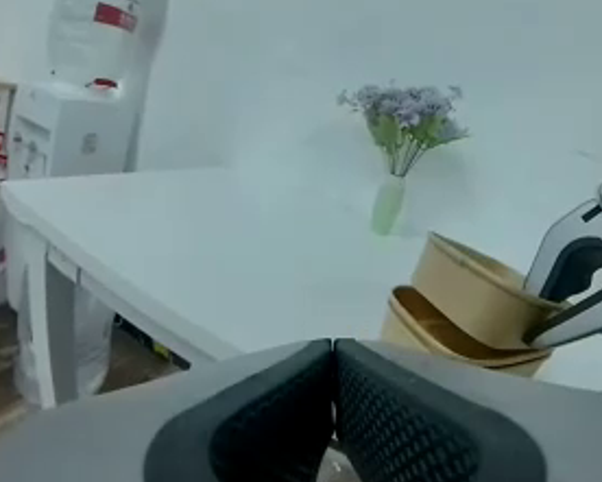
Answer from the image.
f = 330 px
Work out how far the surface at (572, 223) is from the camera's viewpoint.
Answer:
0.21 metres
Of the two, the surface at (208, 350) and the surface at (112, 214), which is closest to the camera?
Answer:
the surface at (208, 350)
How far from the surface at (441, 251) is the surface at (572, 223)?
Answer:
0.11 metres
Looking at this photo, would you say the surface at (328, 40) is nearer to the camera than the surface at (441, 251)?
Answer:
no
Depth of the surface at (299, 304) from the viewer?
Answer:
0.35 metres
